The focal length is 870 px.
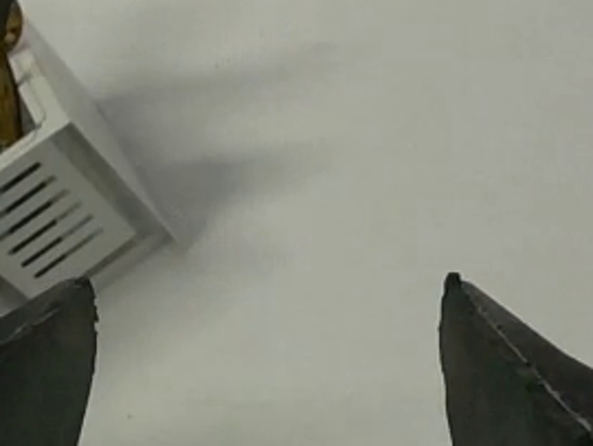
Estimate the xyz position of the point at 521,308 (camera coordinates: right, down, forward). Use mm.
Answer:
(113, 43, 435)

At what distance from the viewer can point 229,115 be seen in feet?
1.956

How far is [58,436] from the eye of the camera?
0.130 m

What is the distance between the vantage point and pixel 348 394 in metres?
0.445

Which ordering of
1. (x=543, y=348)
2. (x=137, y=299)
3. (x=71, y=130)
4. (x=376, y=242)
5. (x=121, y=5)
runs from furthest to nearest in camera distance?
(x=121, y=5)
(x=137, y=299)
(x=376, y=242)
(x=71, y=130)
(x=543, y=348)

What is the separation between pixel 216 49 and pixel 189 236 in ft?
0.553

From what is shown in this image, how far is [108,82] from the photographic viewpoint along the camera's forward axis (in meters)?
0.669

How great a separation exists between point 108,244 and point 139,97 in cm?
16.2

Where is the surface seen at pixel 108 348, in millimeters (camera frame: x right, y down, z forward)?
(-113, 75, 521)

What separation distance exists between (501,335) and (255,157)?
45.7cm

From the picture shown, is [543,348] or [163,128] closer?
[543,348]

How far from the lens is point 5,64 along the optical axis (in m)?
0.491

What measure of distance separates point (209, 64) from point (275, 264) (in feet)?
0.645

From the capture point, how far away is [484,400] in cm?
11.6

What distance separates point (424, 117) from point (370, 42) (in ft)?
0.277

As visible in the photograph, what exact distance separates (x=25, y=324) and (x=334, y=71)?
1.576 feet

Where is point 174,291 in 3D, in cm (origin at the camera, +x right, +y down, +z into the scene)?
(-7.4, 4.1, 52.7)

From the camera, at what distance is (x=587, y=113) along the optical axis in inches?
19.15

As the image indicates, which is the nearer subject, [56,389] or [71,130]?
[56,389]

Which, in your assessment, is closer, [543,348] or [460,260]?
[543,348]

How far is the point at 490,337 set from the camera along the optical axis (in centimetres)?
11.3

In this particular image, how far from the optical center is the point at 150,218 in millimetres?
526

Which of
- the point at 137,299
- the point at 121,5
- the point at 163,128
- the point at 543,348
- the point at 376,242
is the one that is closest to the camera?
the point at 543,348
